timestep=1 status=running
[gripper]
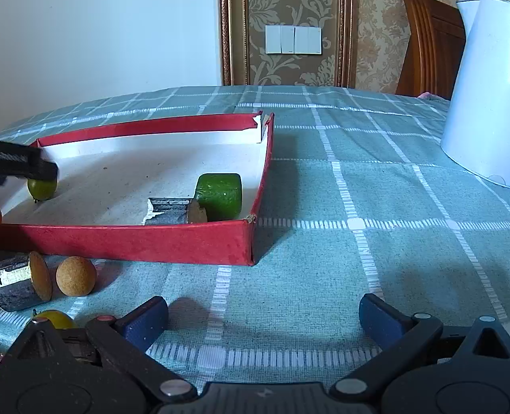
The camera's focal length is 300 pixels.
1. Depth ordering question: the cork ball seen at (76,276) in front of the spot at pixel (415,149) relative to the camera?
Yes
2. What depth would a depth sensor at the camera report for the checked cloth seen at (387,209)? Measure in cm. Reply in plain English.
That's 22.5 cm.
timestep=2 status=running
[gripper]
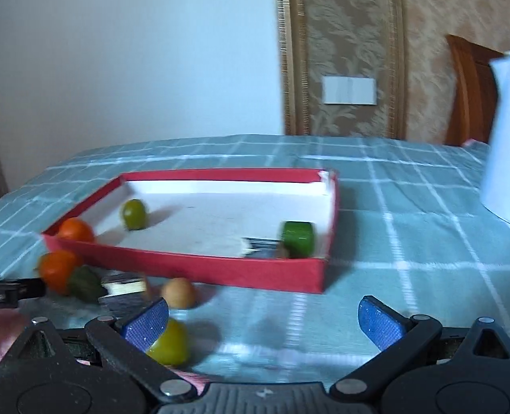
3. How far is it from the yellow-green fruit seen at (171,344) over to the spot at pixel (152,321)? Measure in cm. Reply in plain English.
It comes to 7.1 cm.
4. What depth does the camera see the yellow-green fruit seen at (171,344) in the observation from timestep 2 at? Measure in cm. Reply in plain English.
Somewhere near 16.5 cm.
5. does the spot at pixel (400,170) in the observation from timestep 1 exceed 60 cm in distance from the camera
No
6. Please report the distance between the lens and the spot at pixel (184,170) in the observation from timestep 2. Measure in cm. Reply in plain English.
Approximately 42.1 cm.
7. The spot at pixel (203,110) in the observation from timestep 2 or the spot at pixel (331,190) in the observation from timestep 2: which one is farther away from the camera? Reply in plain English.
My answer is the spot at pixel (203,110) in the observation from timestep 2.
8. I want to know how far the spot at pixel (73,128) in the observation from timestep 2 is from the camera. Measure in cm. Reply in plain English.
The depth is 95.2 cm.
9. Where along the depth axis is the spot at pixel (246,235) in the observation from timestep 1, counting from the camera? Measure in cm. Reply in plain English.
Maybe 16.4 cm.
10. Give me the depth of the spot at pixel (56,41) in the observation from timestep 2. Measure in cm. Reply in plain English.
80.7 cm or so.
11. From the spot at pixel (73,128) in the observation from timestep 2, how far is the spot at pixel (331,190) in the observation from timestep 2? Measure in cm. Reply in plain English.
They're about 102.7 cm apart.
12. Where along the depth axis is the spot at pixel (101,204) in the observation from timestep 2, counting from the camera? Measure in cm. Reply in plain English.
39.4 cm or so.
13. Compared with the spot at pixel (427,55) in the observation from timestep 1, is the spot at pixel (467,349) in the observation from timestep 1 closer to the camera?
Yes
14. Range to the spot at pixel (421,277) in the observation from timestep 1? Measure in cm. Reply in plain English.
Around 16.5 cm.
